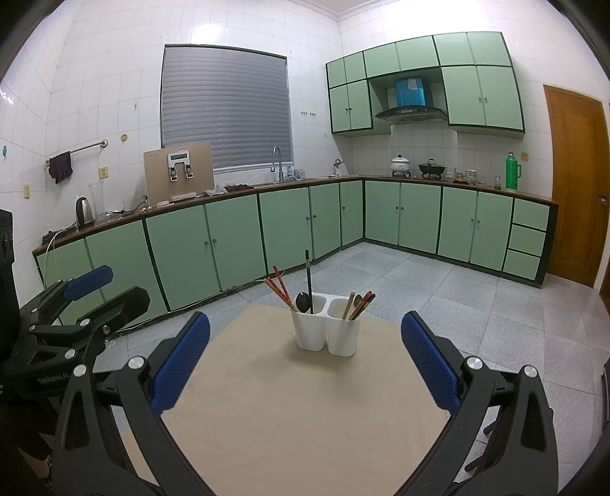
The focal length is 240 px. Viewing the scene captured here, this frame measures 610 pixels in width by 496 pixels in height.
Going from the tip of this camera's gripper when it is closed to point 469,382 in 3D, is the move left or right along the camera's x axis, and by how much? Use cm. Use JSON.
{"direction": "right", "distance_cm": 6.2}

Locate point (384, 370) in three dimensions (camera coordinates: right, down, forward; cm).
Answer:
(16.8, 25.9, 43.8)

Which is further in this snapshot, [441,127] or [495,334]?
[441,127]

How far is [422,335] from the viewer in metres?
0.10

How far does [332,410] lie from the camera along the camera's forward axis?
35.9cm

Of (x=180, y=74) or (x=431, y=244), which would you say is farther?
(x=431, y=244)

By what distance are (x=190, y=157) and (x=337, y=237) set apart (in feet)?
5.25

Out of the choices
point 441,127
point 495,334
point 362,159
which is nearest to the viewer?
point 495,334

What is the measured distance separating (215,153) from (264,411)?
2102 millimetres

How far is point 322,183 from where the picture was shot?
2.12m

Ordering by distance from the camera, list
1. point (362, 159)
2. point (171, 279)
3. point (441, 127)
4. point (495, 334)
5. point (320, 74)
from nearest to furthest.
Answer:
point (495, 334), point (171, 279), point (441, 127), point (320, 74), point (362, 159)

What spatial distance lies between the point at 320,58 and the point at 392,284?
2.91 metres

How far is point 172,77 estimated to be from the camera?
1397 mm

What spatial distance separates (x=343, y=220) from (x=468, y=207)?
128.8 centimetres

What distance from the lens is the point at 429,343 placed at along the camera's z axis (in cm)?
8.9

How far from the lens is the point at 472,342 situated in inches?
40.10

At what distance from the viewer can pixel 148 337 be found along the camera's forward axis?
123.5 centimetres

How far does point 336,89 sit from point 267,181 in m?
1.55

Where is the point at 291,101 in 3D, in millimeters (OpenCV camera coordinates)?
(-171, -1695, 2277)

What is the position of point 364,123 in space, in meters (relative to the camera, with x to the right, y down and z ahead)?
(0.676, -1.461, 2.360)

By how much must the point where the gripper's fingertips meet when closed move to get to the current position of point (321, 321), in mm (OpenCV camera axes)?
(31, 109, 335)

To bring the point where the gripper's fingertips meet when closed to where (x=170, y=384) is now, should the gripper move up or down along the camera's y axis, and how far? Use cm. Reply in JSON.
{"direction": "down", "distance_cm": 1.9}

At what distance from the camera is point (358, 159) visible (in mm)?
3038

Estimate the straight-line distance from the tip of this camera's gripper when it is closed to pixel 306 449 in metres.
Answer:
0.33

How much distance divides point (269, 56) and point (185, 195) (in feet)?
6.13

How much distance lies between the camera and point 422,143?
7.502ft

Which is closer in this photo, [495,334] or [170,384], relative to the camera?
[170,384]
